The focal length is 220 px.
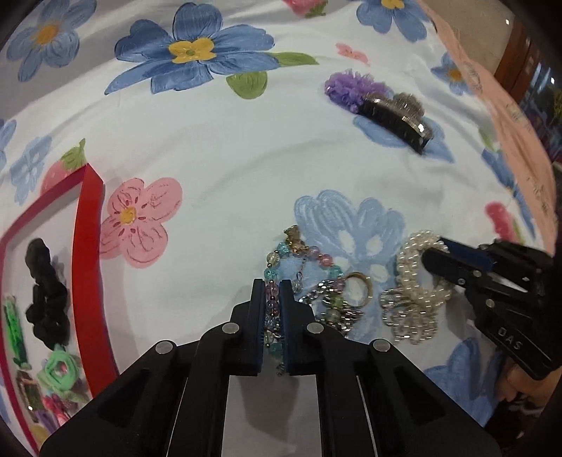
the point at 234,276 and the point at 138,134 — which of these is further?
the point at 138,134

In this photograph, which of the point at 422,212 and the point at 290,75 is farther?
the point at 290,75

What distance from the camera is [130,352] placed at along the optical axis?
0.098m

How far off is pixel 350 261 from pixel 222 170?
11.2 cm

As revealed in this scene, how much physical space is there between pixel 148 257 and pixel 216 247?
0.157 ft

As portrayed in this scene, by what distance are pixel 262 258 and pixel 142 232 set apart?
8.7cm

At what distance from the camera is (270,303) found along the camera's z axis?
11.8 centimetres

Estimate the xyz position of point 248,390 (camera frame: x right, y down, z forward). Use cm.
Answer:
(-1.2, 8.7, 9.6)

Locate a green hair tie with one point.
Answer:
(60,369)

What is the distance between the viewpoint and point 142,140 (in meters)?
0.166

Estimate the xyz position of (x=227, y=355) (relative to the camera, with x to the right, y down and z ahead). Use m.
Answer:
(-0.015, 0.043, 0.066)

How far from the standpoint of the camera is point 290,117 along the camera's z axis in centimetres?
18.9

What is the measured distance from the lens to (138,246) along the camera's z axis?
0.426 ft

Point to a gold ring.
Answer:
[358, 288]

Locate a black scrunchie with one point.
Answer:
(46, 292)

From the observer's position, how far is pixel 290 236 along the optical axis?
137mm

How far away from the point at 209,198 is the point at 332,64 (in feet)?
1.029

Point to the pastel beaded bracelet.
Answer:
(281, 267)

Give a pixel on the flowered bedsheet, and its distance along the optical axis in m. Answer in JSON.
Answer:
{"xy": [218, 148], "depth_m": 0.165}

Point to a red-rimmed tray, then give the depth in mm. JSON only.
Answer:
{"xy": [90, 253], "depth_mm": 111}

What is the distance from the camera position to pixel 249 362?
0.205 ft

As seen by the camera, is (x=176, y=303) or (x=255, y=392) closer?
(x=255, y=392)

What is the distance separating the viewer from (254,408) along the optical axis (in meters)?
0.091
